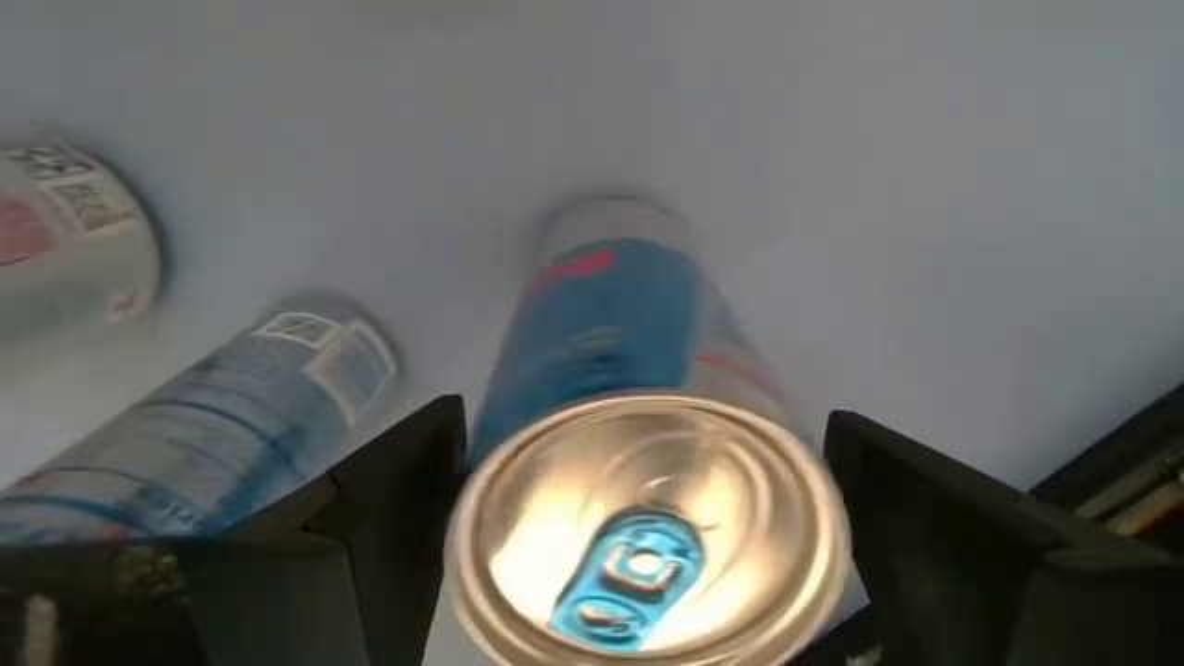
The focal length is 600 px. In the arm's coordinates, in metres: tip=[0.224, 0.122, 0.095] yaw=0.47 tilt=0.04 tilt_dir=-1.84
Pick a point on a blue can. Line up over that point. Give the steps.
Blue can: at (639, 500)
Going straight down, the gripper lands at: (657, 440)
Error right in the picture: about -0.004 m
Error up in the picture: about 0.005 m (measured in the arm's xy plane; from this camera angle, the point appears below the landing spot)
Picture right, in the arm's axes = (cos(yaw), sin(yaw)) = (cos(0.47), sin(0.47)) = (0.892, 0.453)
Picture up, in the arm's axes = (-sin(yaw), cos(yaw)) = (-0.453, 0.892)
Move = error right * picture right + error up * picture up = -0.004 * (0.892, 0.453) + 0.005 * (-0.453, 0.892) = (-0.006, 0.003) m
Goal = tip + move = (0.224, 0.122) + (-0.006, 0.003) = (0.218, 0.125) m
Length of the move = sqrt((-0.006)^2 + 0.003^2) = 0.007 m
Lined up already (within 0.02 m)? 0.007 < 0.02, so yes
